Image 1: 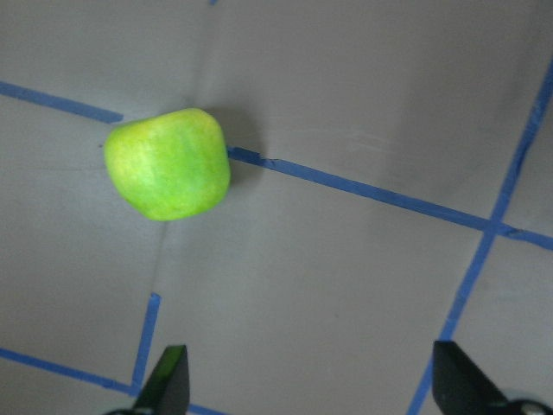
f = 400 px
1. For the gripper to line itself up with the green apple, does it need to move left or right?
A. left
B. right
A
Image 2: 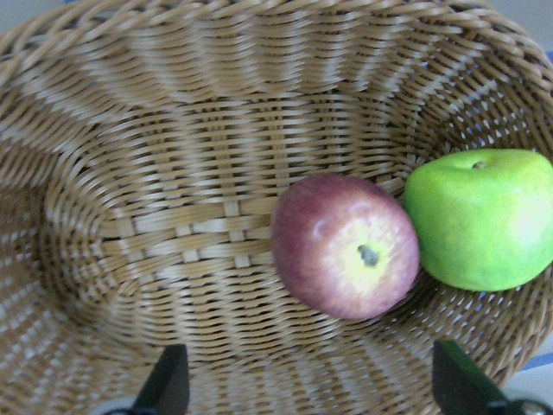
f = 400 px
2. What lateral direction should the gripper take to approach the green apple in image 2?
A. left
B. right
B
